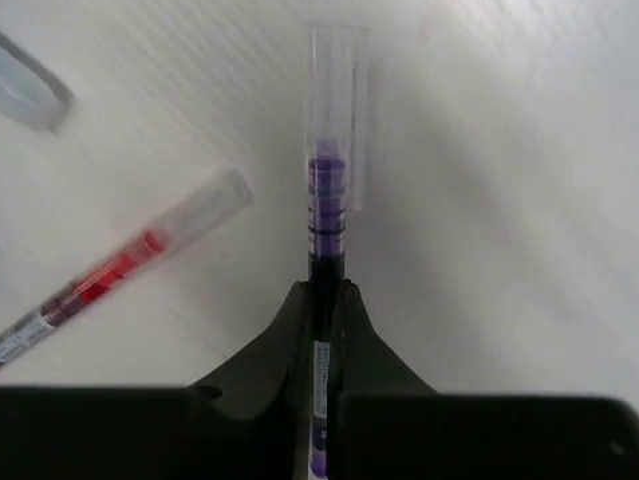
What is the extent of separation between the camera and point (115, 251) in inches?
7.19

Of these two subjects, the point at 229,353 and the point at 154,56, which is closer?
the point at 154,56

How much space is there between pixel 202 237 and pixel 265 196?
27mm

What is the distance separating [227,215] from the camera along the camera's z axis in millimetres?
173

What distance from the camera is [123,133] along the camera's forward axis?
16.7cm

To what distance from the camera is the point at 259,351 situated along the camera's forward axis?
96mm

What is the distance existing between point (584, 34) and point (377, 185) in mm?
72

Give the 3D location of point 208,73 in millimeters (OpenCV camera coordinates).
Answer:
(-33, -49, 156)

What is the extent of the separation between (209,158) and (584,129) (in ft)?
0.371

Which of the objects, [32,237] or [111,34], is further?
[32,237]

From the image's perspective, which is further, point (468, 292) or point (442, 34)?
point (468, 292)

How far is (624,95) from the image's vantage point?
0.142m

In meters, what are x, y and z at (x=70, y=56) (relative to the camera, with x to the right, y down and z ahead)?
(-0.074, -0.055, 0.160)

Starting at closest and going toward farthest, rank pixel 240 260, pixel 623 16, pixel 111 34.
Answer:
pixel 623 16
pixel 111 34
pixel 240 260

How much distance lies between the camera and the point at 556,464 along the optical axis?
0.030 metres

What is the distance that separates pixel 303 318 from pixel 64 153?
0.106m

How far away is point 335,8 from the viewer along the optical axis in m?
0.145

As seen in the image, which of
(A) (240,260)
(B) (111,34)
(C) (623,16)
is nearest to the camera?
(C) (623,16)

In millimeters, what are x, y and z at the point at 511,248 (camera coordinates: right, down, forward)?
(61, 3, 164)

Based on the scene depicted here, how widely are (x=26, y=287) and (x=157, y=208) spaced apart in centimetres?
6.2

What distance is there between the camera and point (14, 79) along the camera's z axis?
15.4 centimetres

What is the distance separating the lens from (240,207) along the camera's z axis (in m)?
0.171

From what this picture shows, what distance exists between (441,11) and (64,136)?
0.397 feet
